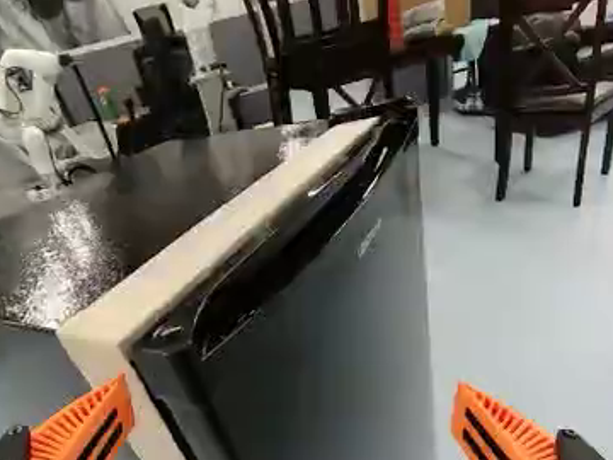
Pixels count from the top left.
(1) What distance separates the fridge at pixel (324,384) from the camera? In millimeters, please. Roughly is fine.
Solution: 297 mm
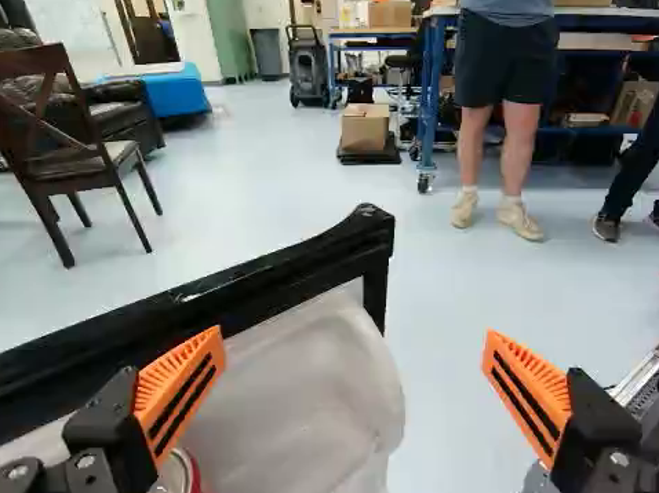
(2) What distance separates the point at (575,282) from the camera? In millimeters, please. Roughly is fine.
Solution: 1352 mm
